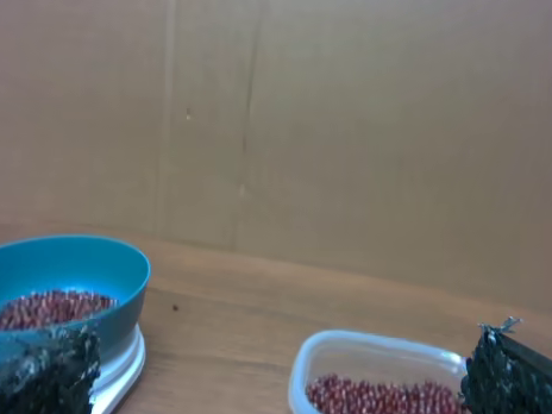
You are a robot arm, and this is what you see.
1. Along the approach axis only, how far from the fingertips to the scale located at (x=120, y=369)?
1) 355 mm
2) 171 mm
2)
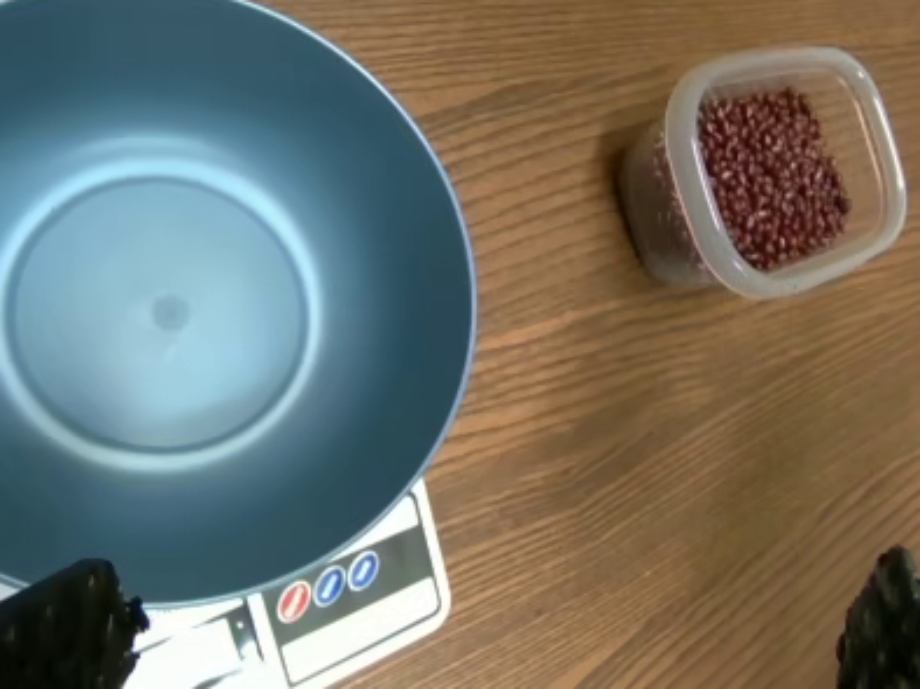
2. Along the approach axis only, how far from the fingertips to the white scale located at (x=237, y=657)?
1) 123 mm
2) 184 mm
1)
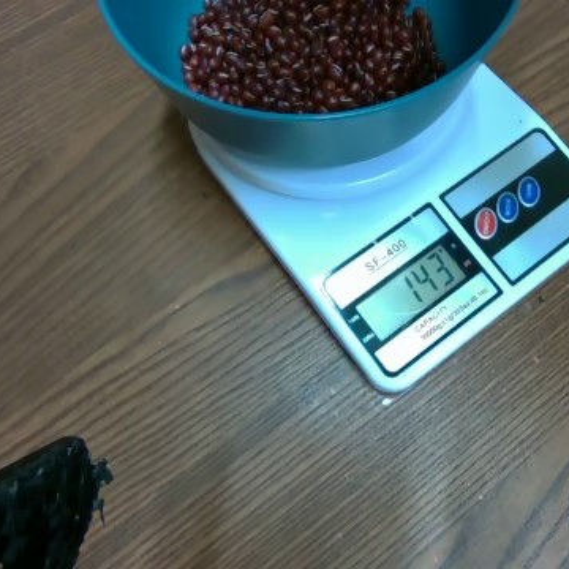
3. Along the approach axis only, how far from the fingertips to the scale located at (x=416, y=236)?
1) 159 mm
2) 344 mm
1)
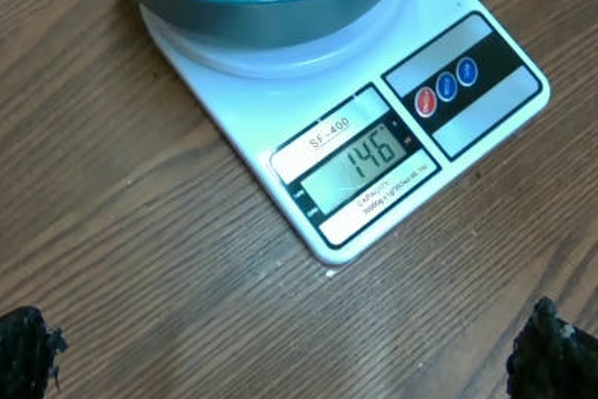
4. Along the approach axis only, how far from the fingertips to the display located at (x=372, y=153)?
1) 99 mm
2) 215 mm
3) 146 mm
3)
